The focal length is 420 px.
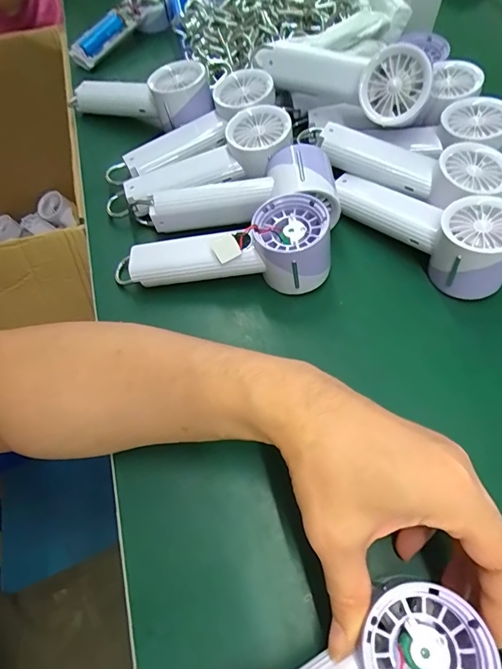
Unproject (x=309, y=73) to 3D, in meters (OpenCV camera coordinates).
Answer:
(0.066, -0.291, 0.466)

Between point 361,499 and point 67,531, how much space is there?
1.048m

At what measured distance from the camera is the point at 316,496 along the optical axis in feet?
0.701

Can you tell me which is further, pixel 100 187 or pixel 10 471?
pixel 10 471

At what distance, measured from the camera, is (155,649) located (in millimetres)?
254

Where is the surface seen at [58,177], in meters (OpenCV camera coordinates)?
(-0.384, -0.313, 0.834)

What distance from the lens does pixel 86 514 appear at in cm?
103.7

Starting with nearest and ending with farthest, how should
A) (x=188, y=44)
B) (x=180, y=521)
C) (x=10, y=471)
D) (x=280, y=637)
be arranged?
(x=280, y=637)
(x=180, y=521)
(x=188, y=44)
(x=10, y=471)

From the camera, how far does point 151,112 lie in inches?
18.45

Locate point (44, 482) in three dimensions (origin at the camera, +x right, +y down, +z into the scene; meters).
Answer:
(-0.506, 0.363, 1.025)

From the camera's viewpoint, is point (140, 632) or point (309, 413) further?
point (140, 632)

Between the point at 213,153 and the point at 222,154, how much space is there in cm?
1.1

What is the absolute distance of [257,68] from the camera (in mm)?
438

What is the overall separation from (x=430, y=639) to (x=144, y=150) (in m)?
0.457

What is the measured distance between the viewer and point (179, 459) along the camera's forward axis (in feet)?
1.010

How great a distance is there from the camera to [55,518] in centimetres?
102.9

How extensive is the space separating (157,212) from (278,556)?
0.301m

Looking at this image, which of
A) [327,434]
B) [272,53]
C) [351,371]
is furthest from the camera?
[272,53]

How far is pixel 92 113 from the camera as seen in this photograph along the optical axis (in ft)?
1.672

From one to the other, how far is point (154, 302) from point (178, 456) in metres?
0.144

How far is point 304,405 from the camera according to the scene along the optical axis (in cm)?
22.6

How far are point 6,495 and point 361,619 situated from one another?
1.065 meters

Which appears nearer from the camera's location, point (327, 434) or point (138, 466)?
point (327, 434)
